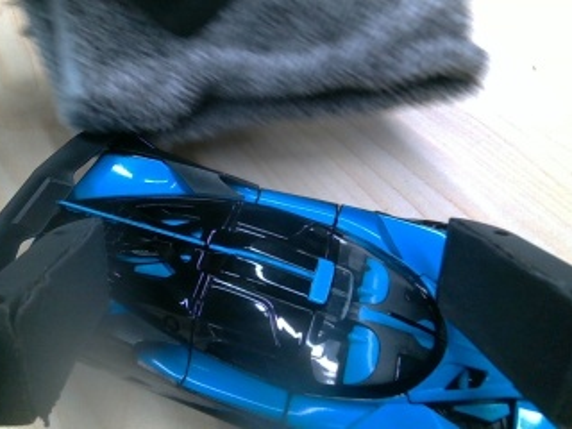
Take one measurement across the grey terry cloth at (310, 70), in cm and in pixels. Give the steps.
Physical span ≈ 14.7 cm
Opposite edges: (49, 70), (481, 70)
Apparent span = 481 − 49 = 432 px
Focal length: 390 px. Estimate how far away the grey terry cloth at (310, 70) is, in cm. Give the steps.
Depth = focal length × physical span / apparent span = 390 × 14.7 / 432 = 13.3 cm
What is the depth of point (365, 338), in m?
0.09
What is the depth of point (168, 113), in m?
0.13
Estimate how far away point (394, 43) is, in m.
0.13
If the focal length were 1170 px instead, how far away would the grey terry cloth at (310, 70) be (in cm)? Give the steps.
Depth = focal length × physical span / apparent span = 1170 × 14.7 / 432 = 39.8 cm
